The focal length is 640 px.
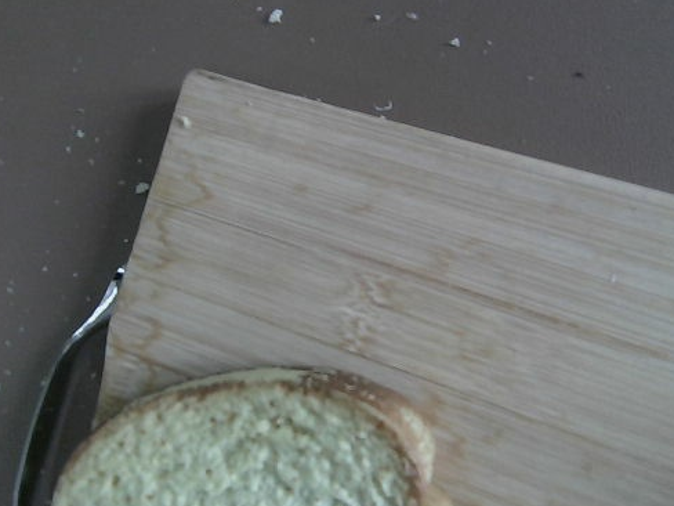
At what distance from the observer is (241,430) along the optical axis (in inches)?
6.13

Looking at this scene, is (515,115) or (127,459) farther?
(515,115)

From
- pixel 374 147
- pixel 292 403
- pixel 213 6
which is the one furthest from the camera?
pixel 213 6

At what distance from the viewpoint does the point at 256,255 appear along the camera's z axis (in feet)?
0.600

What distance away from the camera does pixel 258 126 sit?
18.6 centimetres

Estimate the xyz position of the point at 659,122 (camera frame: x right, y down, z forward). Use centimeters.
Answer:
(8.9, -3.6, 17.3)

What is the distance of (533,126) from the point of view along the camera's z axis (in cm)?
18.2

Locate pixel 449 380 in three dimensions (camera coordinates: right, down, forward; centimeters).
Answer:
(3.0, 3.4, 16.7)

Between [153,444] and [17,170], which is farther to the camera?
[17,170]

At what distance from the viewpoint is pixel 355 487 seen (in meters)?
0.145

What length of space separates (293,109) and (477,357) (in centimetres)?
8.6

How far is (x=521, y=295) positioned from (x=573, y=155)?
4.6cm

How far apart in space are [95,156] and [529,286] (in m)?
0.148

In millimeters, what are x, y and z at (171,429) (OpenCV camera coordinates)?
(-41, 44, 160)

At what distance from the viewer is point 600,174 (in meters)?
0.176

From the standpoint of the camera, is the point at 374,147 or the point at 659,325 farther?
the point at 374,147

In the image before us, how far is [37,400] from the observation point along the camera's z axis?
21.8 cm

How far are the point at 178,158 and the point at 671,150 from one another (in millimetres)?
140

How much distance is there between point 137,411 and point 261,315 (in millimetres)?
41

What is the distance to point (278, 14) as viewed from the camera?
0.204 meters

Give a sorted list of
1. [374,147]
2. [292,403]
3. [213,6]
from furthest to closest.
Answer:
[213,6] → [374,147] → [292,403]

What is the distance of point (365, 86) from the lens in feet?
0.645

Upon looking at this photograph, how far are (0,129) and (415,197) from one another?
0.503 feet
